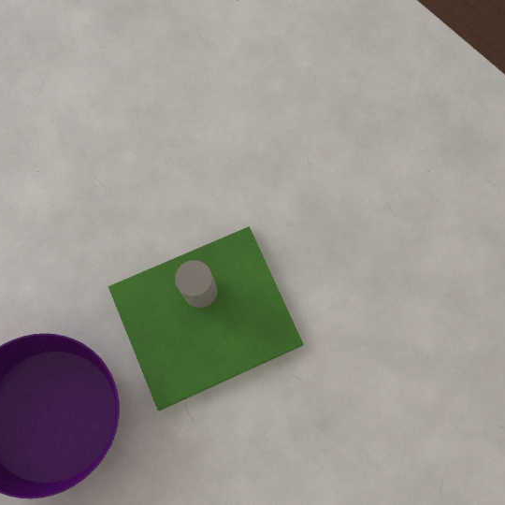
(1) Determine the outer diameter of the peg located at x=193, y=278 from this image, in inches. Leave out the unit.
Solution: 1.1
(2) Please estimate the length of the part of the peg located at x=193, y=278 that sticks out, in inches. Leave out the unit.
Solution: 1.9
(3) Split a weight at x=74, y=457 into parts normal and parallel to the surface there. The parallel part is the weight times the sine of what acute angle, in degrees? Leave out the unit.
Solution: 0
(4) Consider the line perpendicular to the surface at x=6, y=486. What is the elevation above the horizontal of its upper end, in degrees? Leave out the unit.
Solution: 13
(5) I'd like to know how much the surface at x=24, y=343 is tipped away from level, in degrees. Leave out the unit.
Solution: 77
